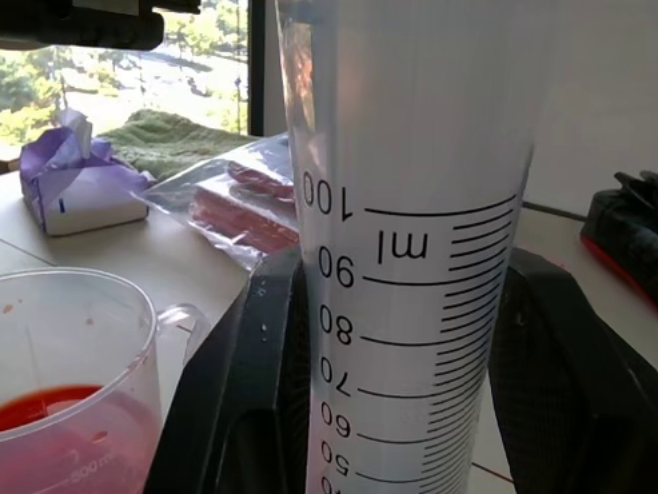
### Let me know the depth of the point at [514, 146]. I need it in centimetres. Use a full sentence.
Along the camera's viewing axis, the point at [514, 146] is 6.5 centimetres out.

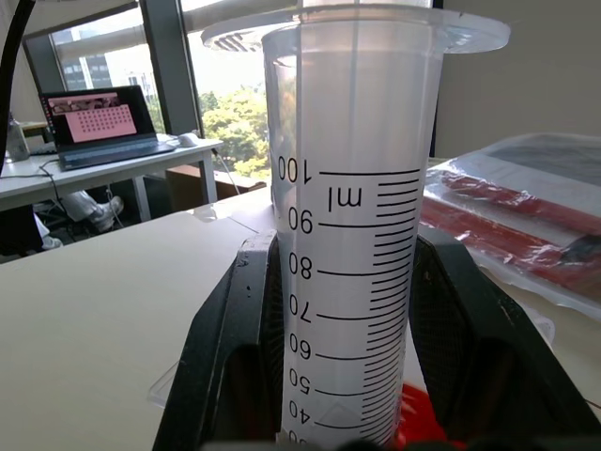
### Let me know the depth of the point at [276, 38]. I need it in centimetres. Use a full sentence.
Along the camera's viewing axis, the point at [276, 38] is 7.0 centimetres out.

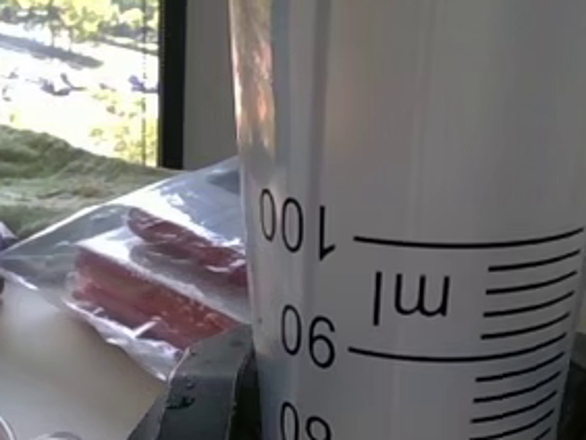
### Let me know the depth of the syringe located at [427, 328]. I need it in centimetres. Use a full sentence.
Along the camera's viewing axis, the syringe located at [427, 328] is 6.9 centimetres out.

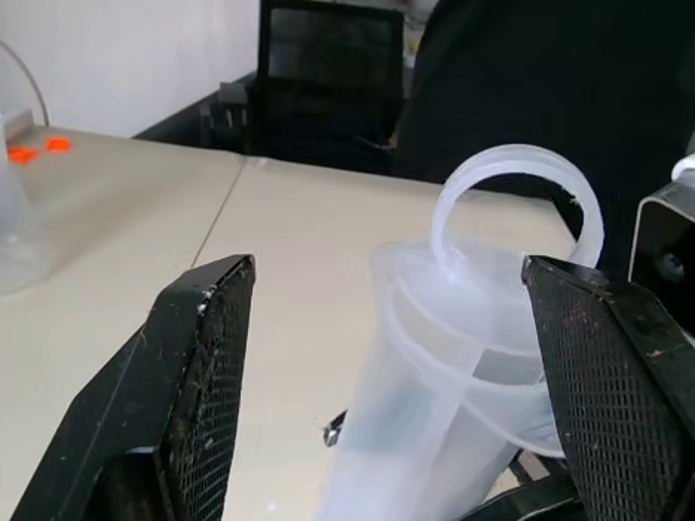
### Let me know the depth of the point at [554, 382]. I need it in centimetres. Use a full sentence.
Along the camera's viewing axis, the point at [554, 382] is 9.3 centimetres out.

